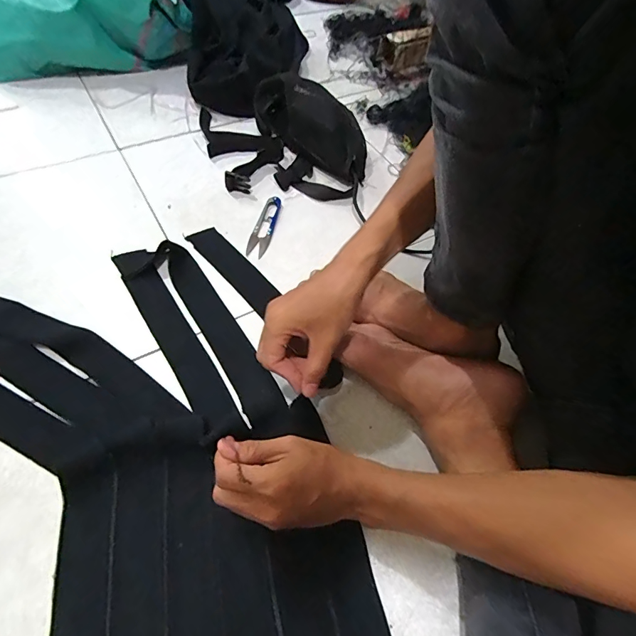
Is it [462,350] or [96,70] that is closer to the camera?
[462,350]

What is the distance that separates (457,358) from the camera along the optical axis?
436mm

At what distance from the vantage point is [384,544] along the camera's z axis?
15.20 inches

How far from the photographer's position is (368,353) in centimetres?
43.8

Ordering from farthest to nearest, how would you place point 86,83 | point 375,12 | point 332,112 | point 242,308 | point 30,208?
point 375,12, point 86,83, point 332,112, point 30,208, point 242,308

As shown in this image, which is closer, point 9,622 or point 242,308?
point 9,622

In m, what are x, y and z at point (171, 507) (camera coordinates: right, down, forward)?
(-0.133, 0.172, 0.376)

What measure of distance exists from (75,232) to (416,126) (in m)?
0.58

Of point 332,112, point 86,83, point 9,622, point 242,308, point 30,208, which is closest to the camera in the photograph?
point 9,622

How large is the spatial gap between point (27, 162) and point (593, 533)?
2.694 feet

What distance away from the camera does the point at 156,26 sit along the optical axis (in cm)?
75.1

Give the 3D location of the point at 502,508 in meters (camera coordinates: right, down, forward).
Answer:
(0.128, 0.132, 0.289)

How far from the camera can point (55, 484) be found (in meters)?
0.38

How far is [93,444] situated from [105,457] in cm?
2.1

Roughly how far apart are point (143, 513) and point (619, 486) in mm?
372

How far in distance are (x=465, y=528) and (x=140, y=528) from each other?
0.905ft

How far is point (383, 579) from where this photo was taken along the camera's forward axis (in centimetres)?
37.0

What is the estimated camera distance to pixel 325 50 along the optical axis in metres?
0.93

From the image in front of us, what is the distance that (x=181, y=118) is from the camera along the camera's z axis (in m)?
0.74

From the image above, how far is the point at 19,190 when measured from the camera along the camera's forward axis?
61.2 cm

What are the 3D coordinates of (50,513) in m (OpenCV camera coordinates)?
(-0.240, 0.175, 0.371)

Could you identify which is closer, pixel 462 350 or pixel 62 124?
pixel 462 350

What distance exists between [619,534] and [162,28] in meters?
0.96
